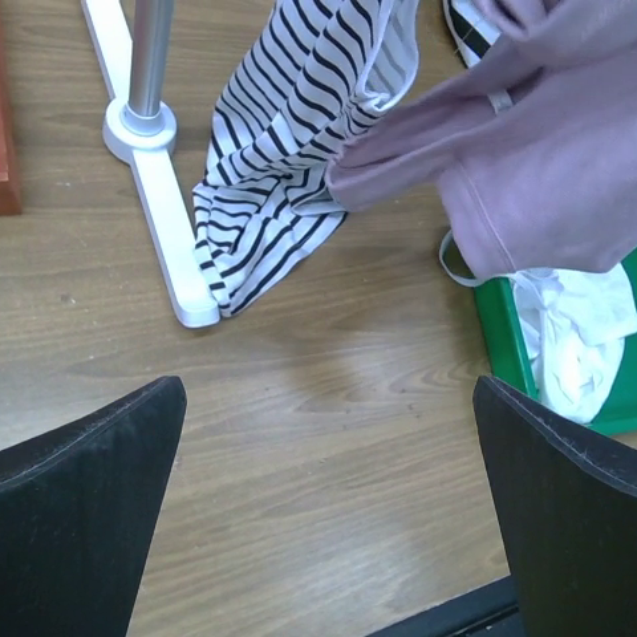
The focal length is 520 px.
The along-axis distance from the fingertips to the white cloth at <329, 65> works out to 241 mm.
